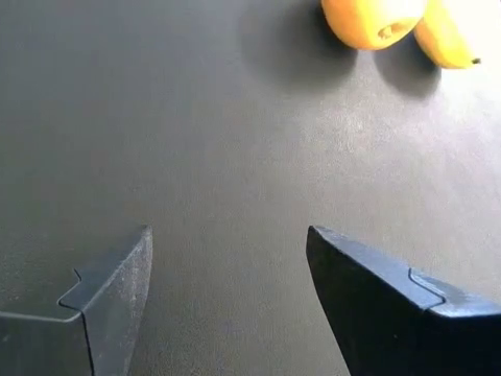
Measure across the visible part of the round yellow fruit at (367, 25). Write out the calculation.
Actual size ≈ 4.7 cm
Edges: (330, 25), (414, 25)
Apparent size = 414 - 330 = 84 px
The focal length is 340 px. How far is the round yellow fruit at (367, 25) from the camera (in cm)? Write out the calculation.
Depth = focal length * actual size / apparent size = 340 * 4.7 / 84 = 19.0 cm
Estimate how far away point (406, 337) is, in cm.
6.3
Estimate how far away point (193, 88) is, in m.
0.165
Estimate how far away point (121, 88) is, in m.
0.149
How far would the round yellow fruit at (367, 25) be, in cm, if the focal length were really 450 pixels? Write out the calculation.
Depth = focal length * actual size / apparent size = 450 * 4.7 / 84 = 25.2 cm
